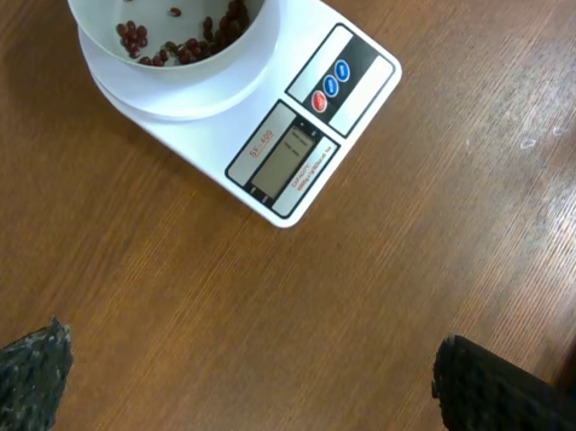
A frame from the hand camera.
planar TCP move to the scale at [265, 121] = 5 mm right, 9 mm up
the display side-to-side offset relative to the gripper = 26 mm right
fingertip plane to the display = 202 mm
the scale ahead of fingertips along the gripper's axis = 208 mm
